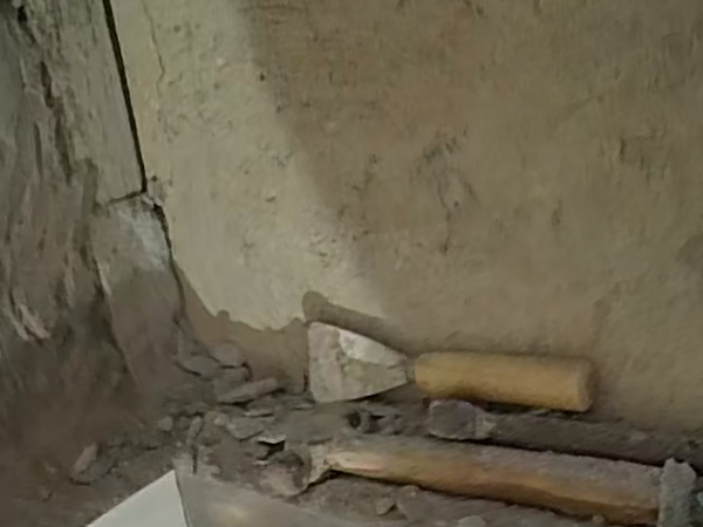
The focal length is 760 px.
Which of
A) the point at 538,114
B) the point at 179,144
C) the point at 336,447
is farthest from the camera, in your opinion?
the point at 179,144

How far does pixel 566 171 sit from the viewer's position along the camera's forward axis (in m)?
0.47

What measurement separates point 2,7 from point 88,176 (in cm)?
14.4

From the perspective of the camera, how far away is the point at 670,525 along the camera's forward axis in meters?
0.41

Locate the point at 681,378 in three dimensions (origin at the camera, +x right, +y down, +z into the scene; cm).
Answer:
(20.0, 7.0, 46.4)

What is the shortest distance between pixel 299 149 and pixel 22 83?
220mm

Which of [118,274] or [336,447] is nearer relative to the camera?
[336,447]

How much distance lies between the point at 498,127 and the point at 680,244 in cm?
13.0

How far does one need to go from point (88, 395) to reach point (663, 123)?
1.548 ft

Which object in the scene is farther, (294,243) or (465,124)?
(294,243)

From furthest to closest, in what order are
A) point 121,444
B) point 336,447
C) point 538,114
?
point 121,444 → point 336,447 → point 538,114

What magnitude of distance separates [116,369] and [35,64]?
257mm

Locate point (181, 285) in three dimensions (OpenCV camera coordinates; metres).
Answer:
(-0.159, 0.020, 0.708)

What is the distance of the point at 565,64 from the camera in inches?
17.82

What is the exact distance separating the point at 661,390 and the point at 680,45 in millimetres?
206

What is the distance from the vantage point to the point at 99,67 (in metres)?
0.65

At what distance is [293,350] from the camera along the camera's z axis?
0.65 metres

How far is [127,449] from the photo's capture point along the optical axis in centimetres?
59.7

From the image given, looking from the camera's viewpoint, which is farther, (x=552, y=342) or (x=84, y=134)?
(x=84, y=134)

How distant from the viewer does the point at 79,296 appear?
24.46 inches

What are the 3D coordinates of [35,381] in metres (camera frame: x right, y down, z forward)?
(-0.243, 0.090, 0.583)

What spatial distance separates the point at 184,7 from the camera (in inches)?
24.38

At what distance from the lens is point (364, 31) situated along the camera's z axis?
52.3 cm
